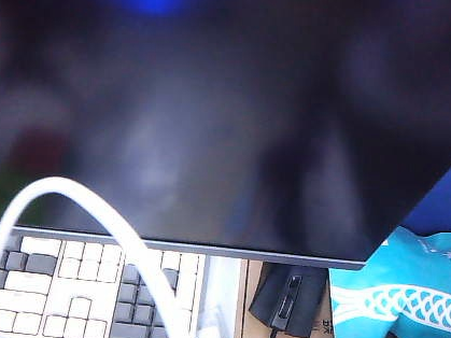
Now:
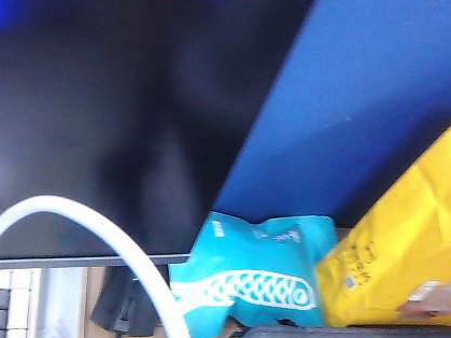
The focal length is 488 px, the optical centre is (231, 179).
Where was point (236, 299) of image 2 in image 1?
[399, 315]
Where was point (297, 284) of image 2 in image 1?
out of view
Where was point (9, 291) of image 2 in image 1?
[177, 272]
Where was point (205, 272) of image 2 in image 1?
[367, 282]
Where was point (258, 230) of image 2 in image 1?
[427, 244]
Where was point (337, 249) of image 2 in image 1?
out of view
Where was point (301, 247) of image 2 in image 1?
out of view
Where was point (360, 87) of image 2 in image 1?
out of view
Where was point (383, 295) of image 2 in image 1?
out of view
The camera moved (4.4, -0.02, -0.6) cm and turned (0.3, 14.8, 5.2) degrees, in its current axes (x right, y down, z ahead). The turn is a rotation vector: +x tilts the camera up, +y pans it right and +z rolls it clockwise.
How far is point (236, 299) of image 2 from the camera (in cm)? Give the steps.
Match in image 1: (399, 315)
Lens distortion: small
Without the rotation = (399, 315) rotated by (-0.3, -14.8, -5.2) degrees = (278, 301)
Parallax in x = 278 - 236 = 42 px
Pixels from centre = 278 - 231 = 47 px
Depth = (focal length · move right - pixels from centre · move ahead) / parallax = (488 · 4.4 - 47 · (-0.6)) / 42 = (2147.2 - (-28.2)) / 42 = 2175.4 / 42 = 51.8 cm
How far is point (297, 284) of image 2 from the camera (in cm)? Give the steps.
Match in image 1: out of view, so can't triangulate
Depth ≈ 56.7 cm
